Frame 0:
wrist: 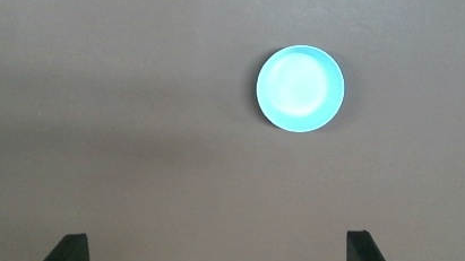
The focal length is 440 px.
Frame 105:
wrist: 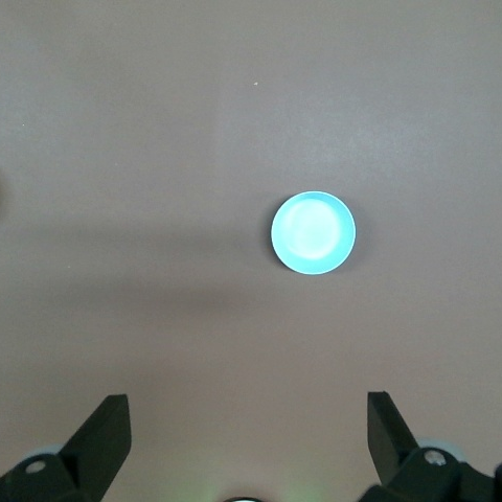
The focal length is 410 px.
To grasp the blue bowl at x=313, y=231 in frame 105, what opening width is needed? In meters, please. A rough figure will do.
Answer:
0.12 m.
